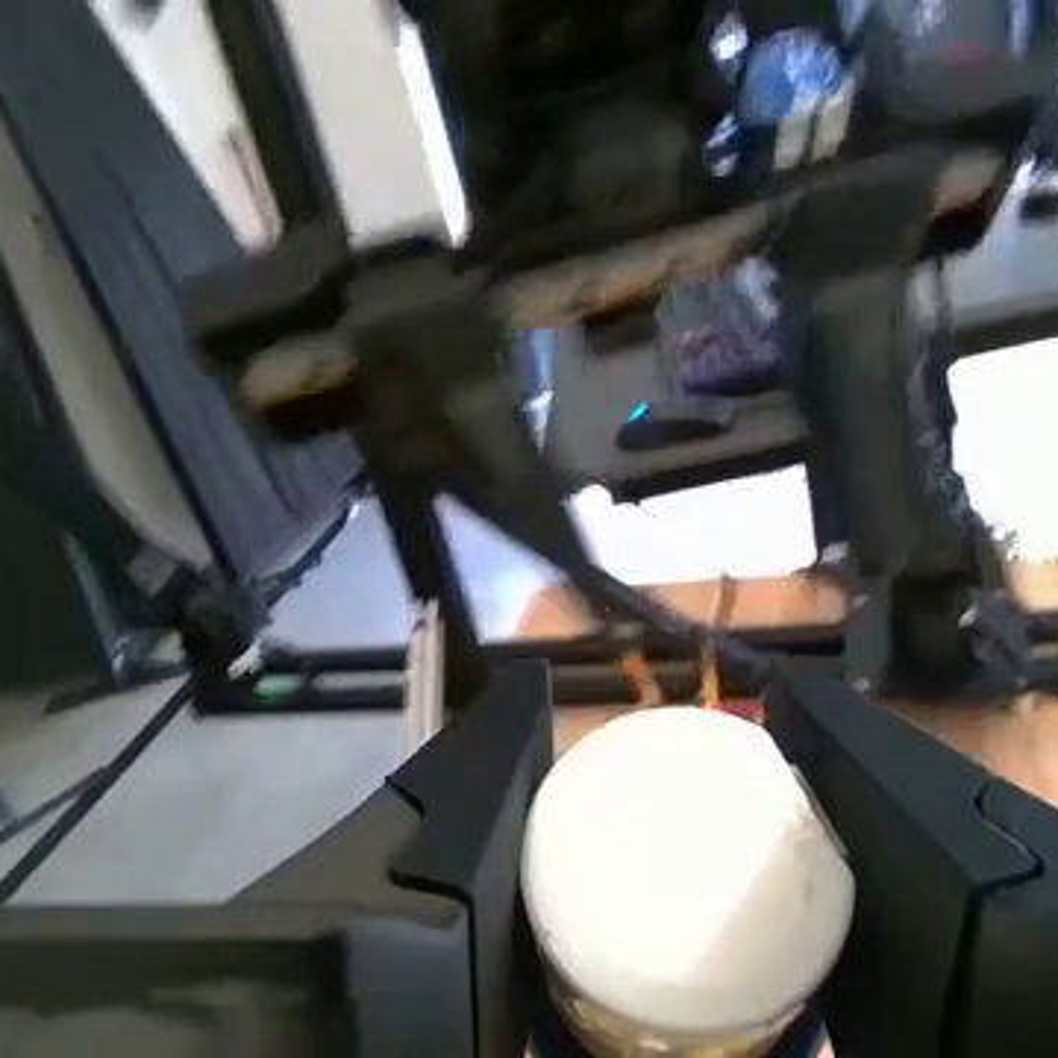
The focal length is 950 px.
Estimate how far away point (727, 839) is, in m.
0.08
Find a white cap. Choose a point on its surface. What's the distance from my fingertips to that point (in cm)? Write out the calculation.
Where the fingertips would meet: at (669, 690), depth: about 10.9 cm
White cap: at (686, 880), depth: about 7.4 cm
Forward = object depth - fingertip depth = 7.4 - 10.9 = -3.5 cm
Right of the fingertips: about -0.2 cm
Down from the fingertips: about 0.9 cm
Distance = sqrt(forward^2 + right^2 + down^2) = sqrt((-3.5)^2 + (-0.2)^2 + 0.9^2) = 3.6 cm
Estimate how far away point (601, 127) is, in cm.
19.4
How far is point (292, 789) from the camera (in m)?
2.21
